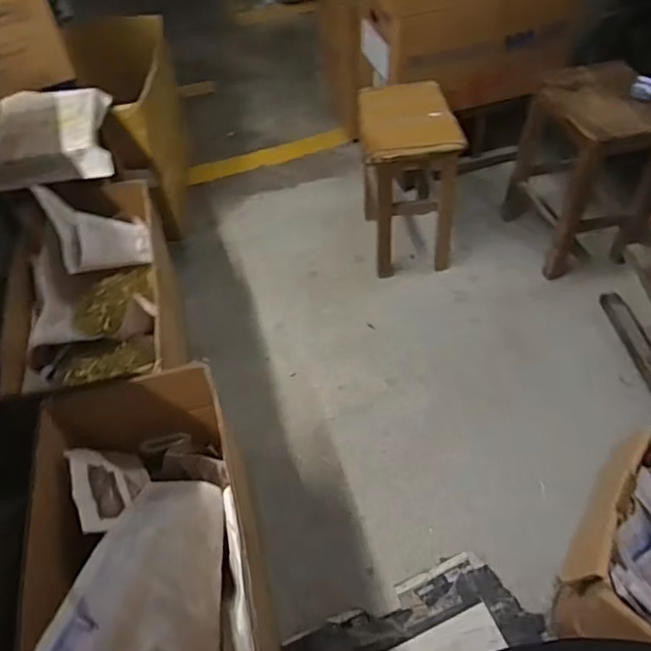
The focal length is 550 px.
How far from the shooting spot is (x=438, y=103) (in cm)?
144.4

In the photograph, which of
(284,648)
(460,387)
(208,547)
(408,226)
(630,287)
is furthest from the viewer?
(408,226)

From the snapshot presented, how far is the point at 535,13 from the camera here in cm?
165.7

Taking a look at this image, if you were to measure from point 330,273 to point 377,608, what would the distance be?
3.153 ft

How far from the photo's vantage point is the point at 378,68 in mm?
1784

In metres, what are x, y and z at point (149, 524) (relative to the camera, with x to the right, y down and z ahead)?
(-0.278, 0.315, 0.874)

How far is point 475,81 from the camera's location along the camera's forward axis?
1798 mm

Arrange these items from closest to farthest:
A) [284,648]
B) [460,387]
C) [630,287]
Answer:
[284,648]
[460,387]
[630,287]

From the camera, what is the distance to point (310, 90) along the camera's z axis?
2.421 meters

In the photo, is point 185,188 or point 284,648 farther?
point 185,188

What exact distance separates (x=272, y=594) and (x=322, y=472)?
29.8 cm

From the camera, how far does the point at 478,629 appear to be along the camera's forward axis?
106.6 centimetres

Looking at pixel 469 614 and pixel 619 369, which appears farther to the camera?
pixel 619 369

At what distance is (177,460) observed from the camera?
1105mm

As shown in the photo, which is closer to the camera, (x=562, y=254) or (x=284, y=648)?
(x=284, y=648)

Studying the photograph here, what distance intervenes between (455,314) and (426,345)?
6.15 inches

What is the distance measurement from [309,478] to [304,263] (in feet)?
2.412

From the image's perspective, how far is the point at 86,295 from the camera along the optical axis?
4.065ft

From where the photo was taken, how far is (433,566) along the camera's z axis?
1.172m

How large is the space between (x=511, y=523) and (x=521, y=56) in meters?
1.408

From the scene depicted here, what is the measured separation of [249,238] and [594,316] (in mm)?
1097

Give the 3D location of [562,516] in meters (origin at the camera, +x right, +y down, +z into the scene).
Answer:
(0.528, 0.426, 1.231)

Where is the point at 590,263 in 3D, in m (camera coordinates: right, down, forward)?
(0.882, -0.207, 1.839)
